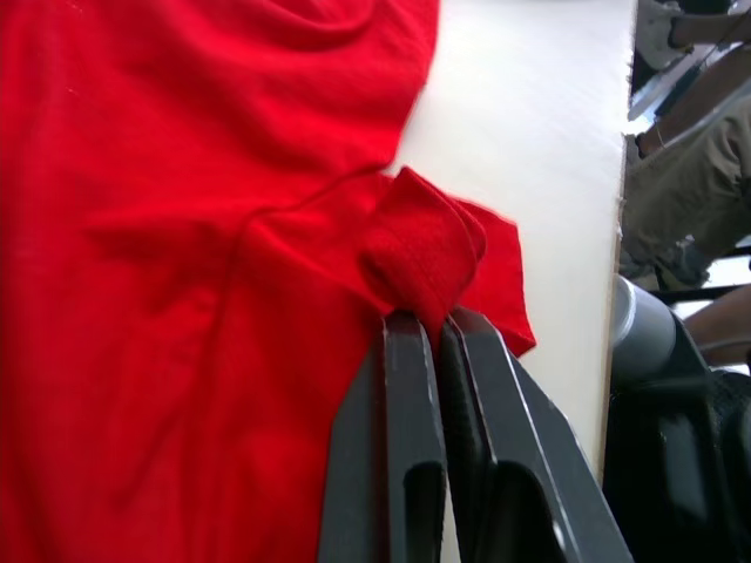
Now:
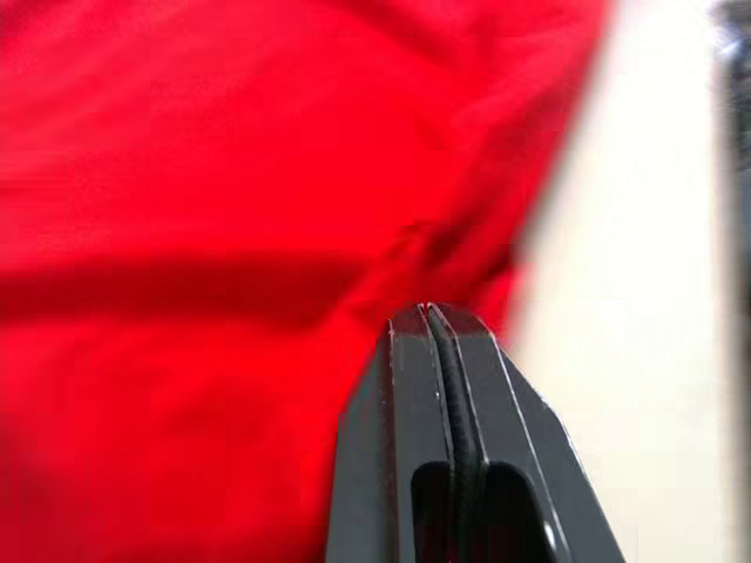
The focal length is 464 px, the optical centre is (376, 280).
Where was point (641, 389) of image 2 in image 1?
hidden
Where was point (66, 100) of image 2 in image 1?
out of view
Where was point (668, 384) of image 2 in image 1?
hidden
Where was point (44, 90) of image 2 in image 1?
out of view
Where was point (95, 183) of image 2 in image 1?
out of view
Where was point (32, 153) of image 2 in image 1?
out of view
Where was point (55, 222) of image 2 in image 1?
out of view
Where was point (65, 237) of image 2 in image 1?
out of view
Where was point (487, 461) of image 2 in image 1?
on the gripper
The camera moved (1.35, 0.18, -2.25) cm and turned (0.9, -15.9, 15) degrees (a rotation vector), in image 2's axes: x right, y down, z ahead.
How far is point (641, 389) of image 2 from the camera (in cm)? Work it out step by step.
In image 1: hidden, so can't triangulate
Depth by eye: about 11.4 cm
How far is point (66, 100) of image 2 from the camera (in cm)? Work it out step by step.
In image 1: out of view, so can't triangulate
Depth by eye: about 15.6 cm
